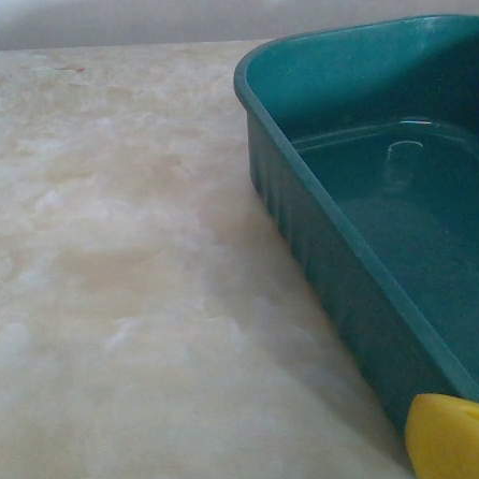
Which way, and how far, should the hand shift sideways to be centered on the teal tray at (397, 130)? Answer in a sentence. The left/right displacement of the teal tray at (397, 130) relative to the tool tip is 12.5 centimeters right.
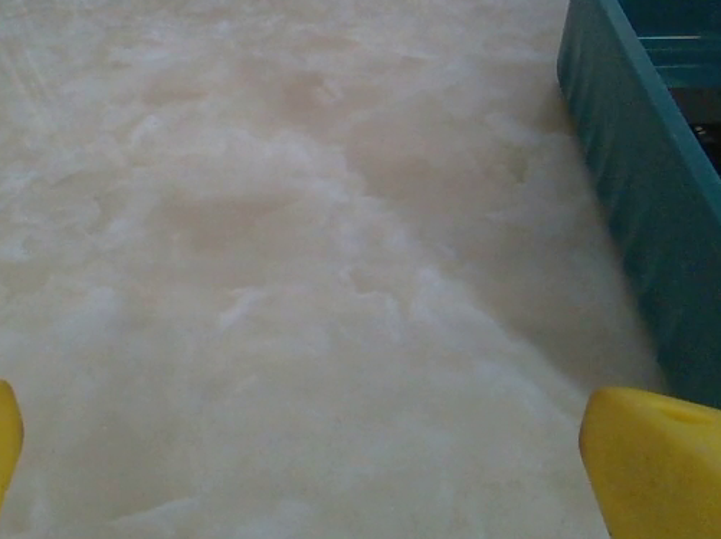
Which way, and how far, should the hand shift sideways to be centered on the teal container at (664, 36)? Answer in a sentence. The left/right displacement of the teal container at (664, 36) relative to the tool tip is 16.5 centimeters right.
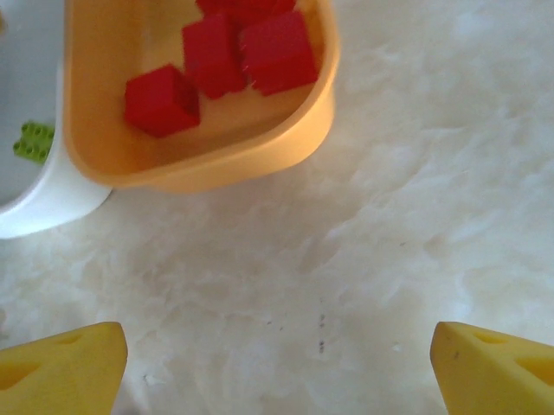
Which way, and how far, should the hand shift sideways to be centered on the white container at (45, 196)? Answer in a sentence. The left/right displacement of the white container at (45, 196) relative to the tool tip is 14.1 centimeters left.
